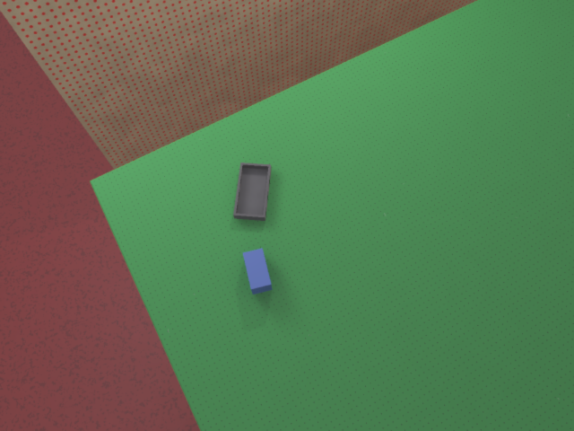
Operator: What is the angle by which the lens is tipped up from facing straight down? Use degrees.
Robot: 23°
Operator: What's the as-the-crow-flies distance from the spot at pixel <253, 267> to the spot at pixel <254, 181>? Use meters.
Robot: 0.16 meters
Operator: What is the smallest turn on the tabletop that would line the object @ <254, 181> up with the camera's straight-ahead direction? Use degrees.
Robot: 7°
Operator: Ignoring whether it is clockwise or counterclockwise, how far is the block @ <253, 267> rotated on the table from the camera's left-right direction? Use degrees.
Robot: 76°
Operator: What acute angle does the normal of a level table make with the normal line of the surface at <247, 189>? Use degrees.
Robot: 0°
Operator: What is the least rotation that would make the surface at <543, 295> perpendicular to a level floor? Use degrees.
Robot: 90°
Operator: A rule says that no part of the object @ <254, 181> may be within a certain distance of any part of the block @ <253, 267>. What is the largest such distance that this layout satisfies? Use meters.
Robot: 0.06 meters
